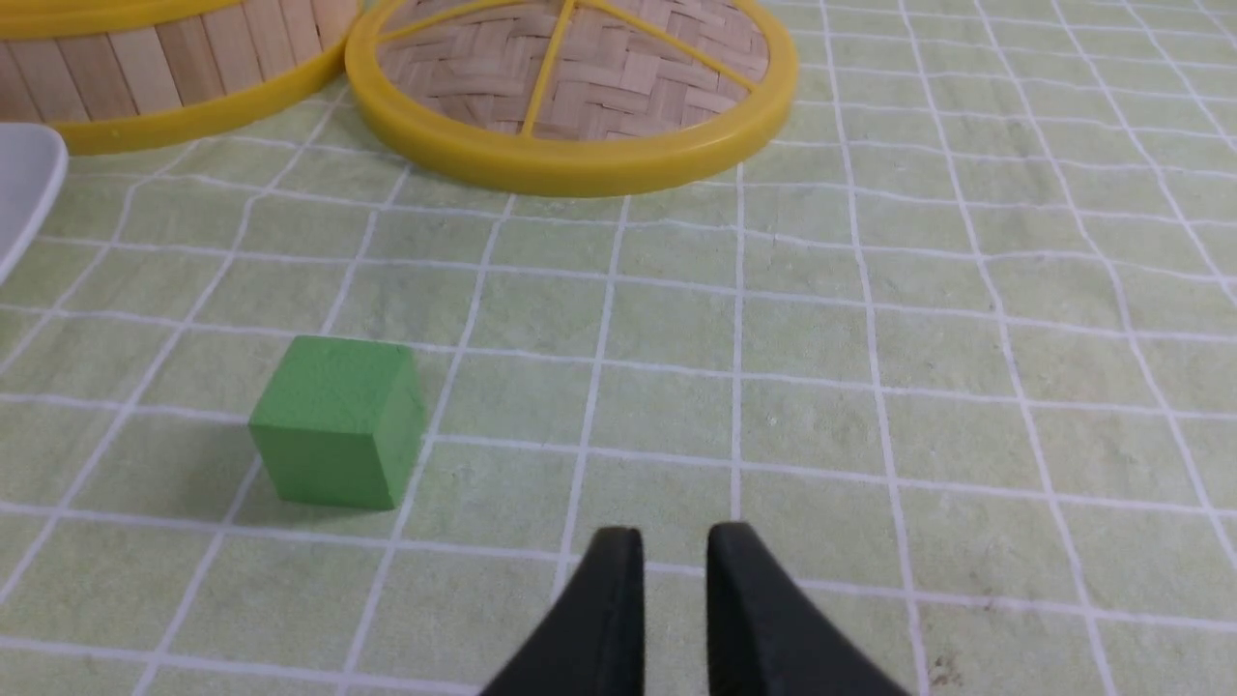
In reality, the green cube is 5.2 cm wide.
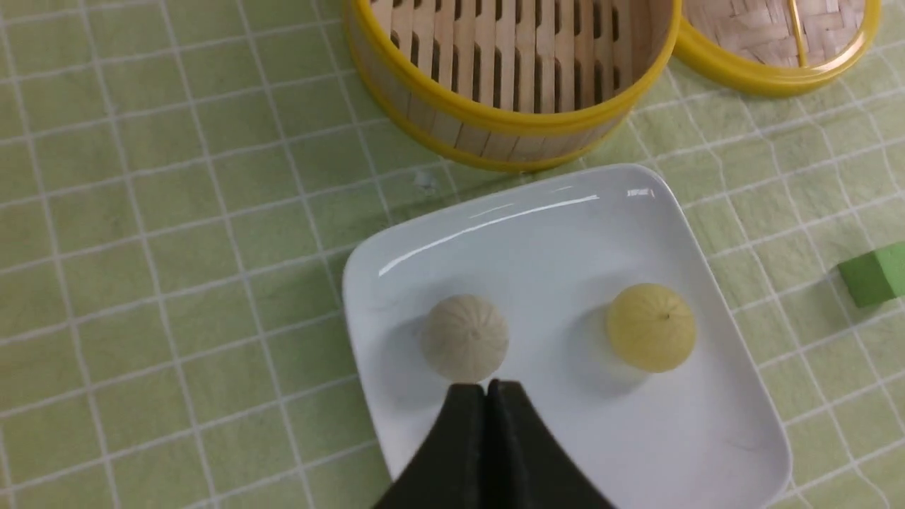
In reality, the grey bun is 5.2 cm wide.
